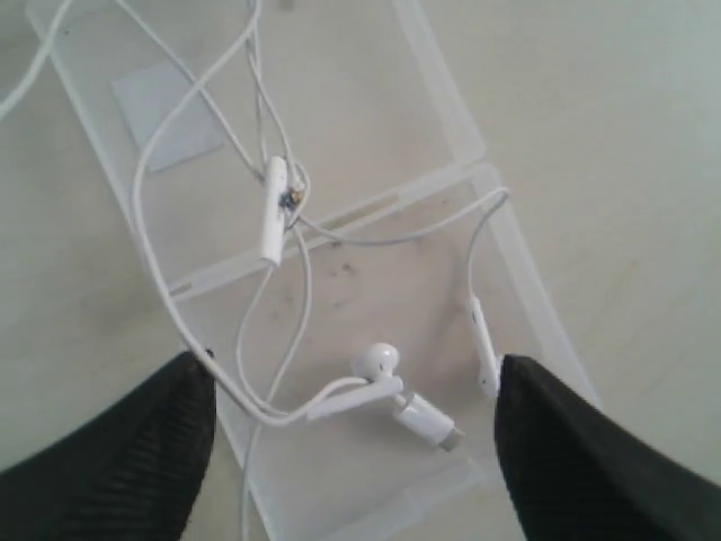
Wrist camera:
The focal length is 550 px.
the inline capsule at 273,207 distance from the spot at 163,27: 7.6 cm
camera range to the inline capsule at 273,207: 15.6 cm
range to the spot at 163,27: 18.1 cm
camera-to-spot at 584,388 distance: 19.6 cm
direct distance the spot at 625,229–the spot at 77,122: 18.8 cm
Distance (the spot at 584,388, the spot at 243,463): 11.9 cm
lens-to-spot at 584,248 distance: 19.7 cm
